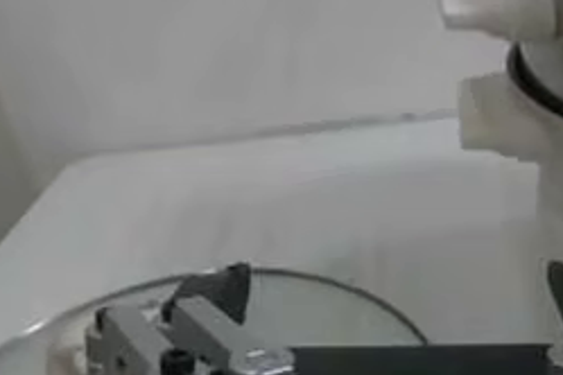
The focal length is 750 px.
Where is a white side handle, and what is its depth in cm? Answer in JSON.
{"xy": [498, 3], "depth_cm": 31.2}
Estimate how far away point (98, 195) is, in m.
0.64
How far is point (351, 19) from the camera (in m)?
0.69
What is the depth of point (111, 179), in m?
0.67
